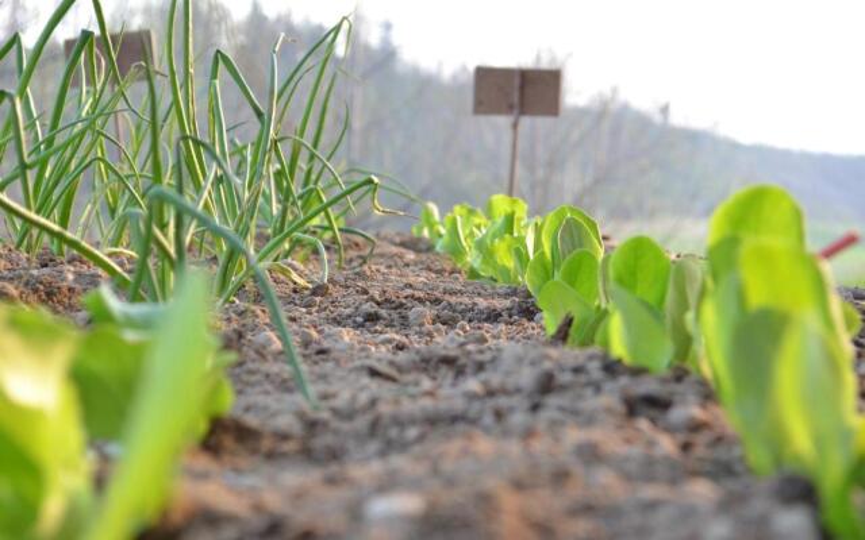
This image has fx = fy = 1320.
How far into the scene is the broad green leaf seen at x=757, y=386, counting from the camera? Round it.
76cm from the camera.
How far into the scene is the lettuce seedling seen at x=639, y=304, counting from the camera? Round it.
87cm from the camera.
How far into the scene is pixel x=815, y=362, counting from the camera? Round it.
73cm from the camera.
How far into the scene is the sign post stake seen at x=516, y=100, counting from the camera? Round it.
249cm from the camera.
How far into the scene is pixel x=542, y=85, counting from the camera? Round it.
253cm from the camera.
